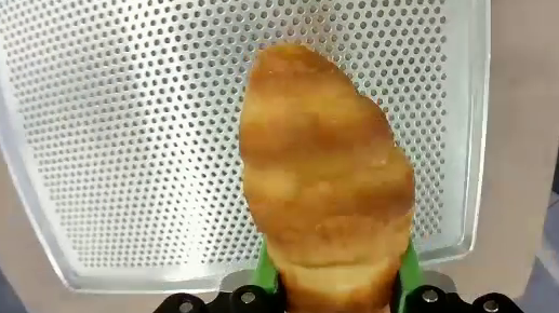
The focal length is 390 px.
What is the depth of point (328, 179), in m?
0.10
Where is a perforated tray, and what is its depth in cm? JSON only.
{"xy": [131, 27], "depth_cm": 23.9}
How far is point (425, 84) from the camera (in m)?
0.28
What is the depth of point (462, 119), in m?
0.29
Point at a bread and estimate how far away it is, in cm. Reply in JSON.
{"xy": [328, 177], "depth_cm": 10.4}
